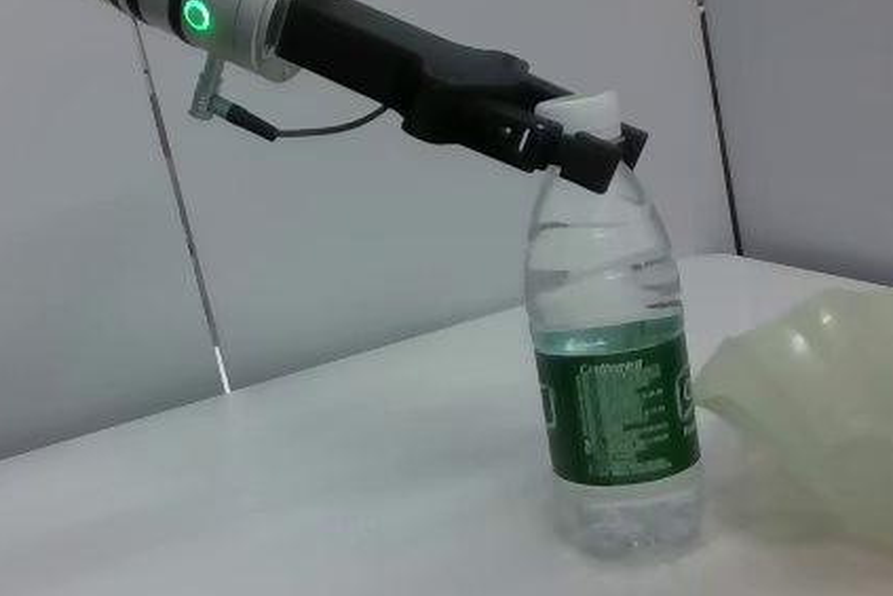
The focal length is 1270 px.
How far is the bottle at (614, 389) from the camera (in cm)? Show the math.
Physical size ~ 14.4 cm
Opposite edges: (591, 193), (634, 556)
Apparent size = sqrt((634 - 591)**2 + (556 - 193)**2) = 366 px
Distance from the camera = focal length * physical size / apparent size = 1270 * 14.4 / 366 = 50.0 cm
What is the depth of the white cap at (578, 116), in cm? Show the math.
Physical size ~ 2.6 cm
Opposite edges: (550, 119), (619, 114)
Apparent size = sqrt((619 - 550)**2 + (119 - 114)**2) = 69 px
Distance from the camera = focal length * physical size / apparent size = 1270 * 2.6 / 69 = 47.9 cm
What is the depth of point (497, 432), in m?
0.690
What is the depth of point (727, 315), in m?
0.805
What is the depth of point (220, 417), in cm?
83.1
